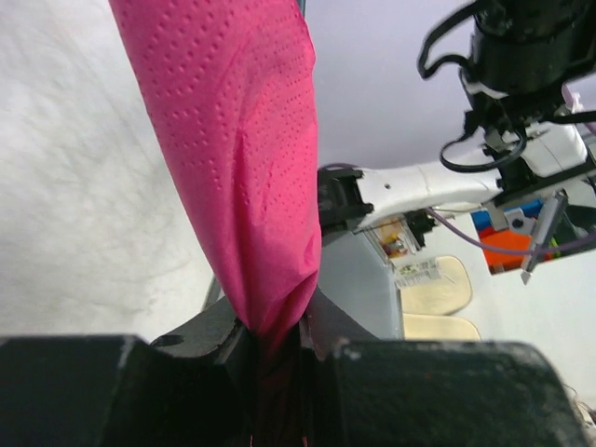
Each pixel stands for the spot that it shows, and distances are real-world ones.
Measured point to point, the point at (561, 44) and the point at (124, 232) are 34.6 centimeters apart.
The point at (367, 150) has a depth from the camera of 76.5 centimeters.
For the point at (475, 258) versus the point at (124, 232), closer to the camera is the point at (124, 232).
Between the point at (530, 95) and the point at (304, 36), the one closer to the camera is the point at (304, 36).
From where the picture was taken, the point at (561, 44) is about 20.2 centimeters away.
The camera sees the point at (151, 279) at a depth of 33.7 centimeters.
